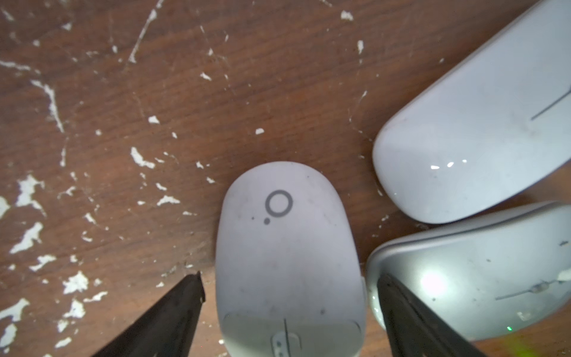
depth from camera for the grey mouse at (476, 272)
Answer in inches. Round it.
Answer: About 4 in
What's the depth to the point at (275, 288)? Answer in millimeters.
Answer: About 73 mm
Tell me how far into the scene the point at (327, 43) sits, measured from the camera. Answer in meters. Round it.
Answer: About 0.09 m
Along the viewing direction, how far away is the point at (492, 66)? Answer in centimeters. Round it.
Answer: About 8 cm
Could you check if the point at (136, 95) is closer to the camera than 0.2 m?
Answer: Yes
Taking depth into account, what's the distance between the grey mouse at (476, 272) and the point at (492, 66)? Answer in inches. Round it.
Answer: About 3 in
